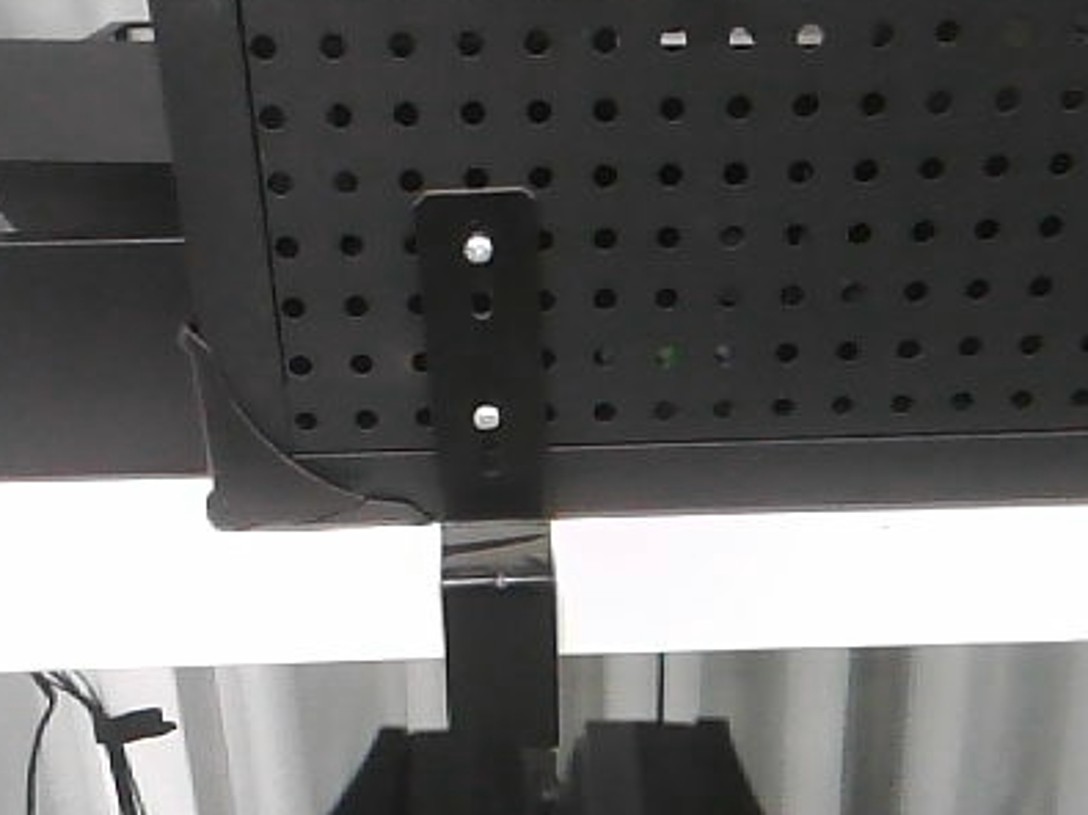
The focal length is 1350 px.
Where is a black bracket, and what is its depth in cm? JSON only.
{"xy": [475, 235], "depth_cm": 33.5}
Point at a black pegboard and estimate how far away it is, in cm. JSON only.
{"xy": [1037, 152], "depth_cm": 33.2}
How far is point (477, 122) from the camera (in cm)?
32.8
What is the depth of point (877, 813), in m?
1.355
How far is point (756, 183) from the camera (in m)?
0.333
